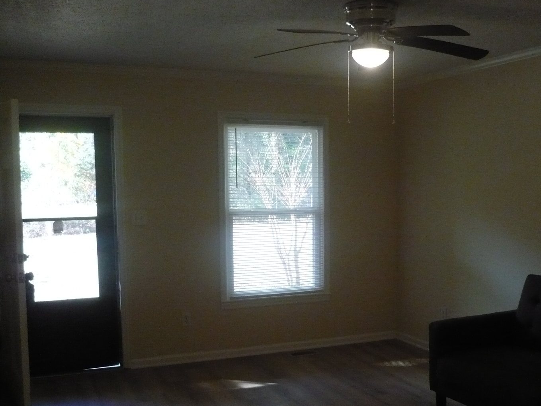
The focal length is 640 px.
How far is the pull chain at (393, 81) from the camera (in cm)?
340.0
